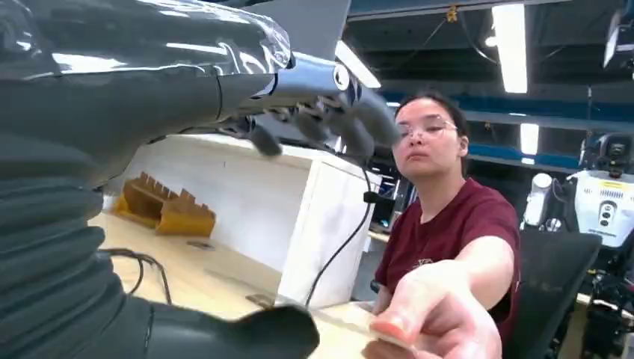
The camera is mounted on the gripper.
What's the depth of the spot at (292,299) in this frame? About 48 cm from the camera.
